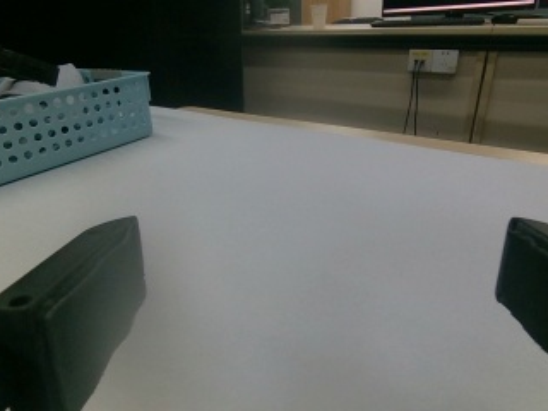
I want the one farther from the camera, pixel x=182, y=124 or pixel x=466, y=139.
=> Pixel x=466, y=139
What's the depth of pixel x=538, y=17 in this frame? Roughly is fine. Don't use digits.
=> One hundred thirty-four centimetres
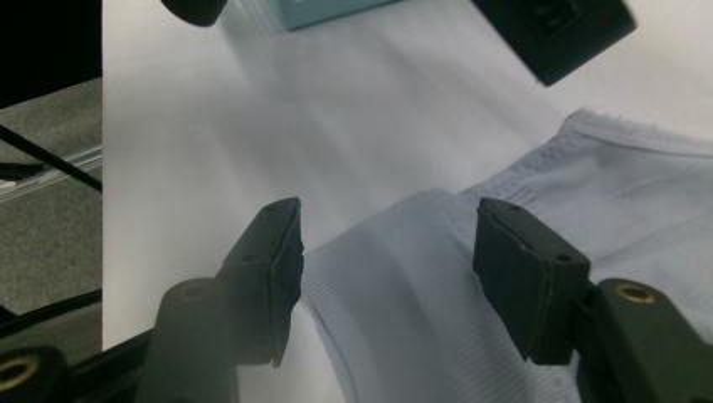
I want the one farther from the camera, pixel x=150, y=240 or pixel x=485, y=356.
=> Pixel x=150, y=240
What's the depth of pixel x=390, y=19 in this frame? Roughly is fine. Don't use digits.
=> Twenty-four centimetres
